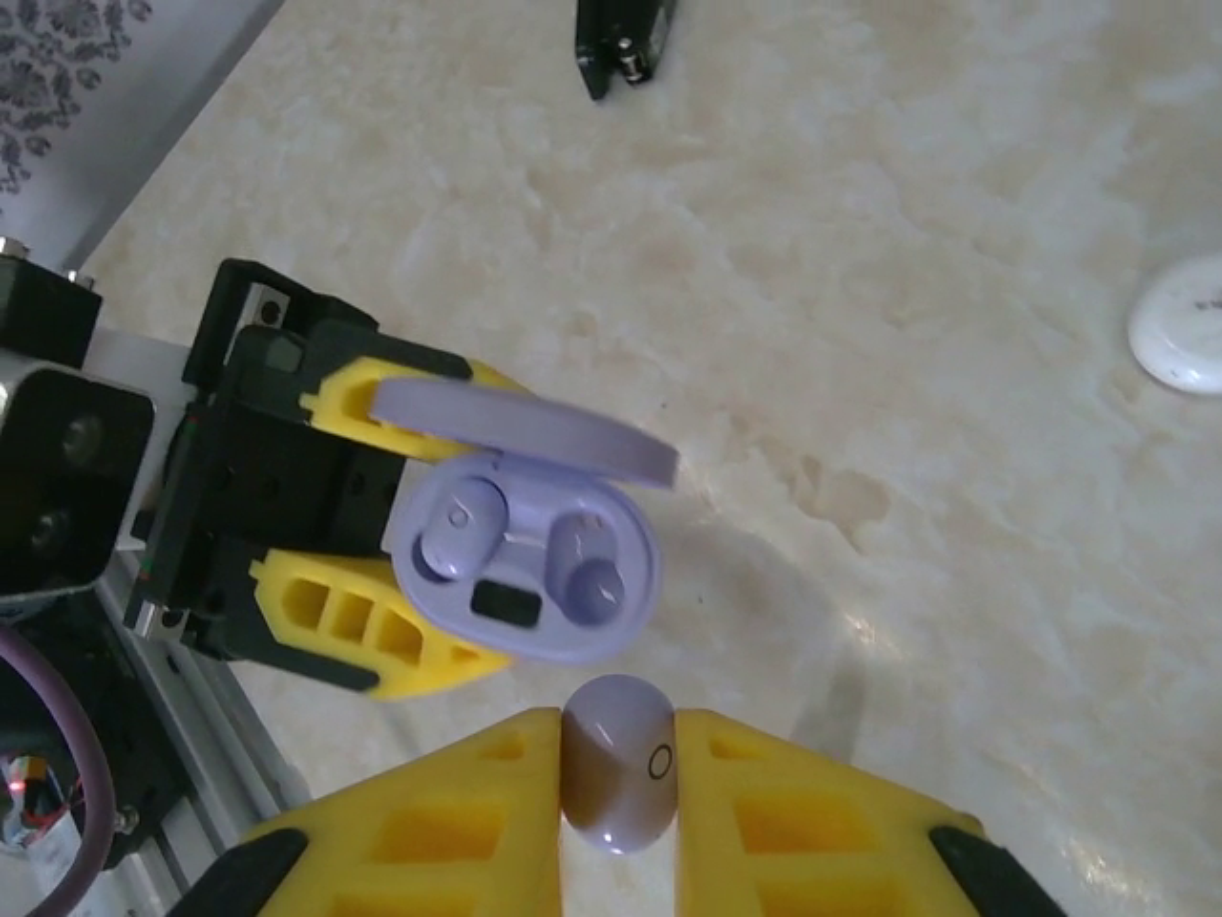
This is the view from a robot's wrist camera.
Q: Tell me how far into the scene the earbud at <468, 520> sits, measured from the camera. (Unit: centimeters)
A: The depth is 14.9 cm.
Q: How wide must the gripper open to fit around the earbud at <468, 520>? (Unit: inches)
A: 0.6 in
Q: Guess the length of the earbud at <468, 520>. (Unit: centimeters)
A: I'd guess 2.2 cm.
